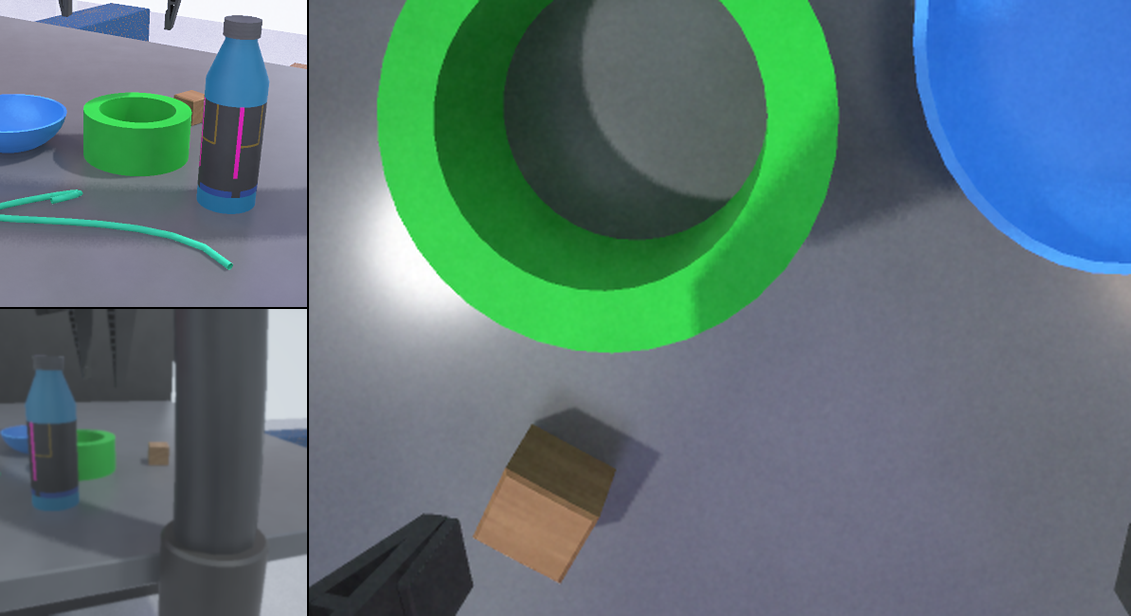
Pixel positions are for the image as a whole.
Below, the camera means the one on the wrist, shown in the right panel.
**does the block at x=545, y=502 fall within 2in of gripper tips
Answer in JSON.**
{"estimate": false}

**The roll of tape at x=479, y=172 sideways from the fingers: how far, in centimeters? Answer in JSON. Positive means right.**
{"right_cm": -8.0}

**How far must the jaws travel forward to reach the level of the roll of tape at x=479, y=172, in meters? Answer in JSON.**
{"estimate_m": 0.086}

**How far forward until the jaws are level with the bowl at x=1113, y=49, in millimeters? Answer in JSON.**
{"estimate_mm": 113}

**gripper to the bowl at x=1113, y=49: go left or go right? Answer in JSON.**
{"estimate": "right"}

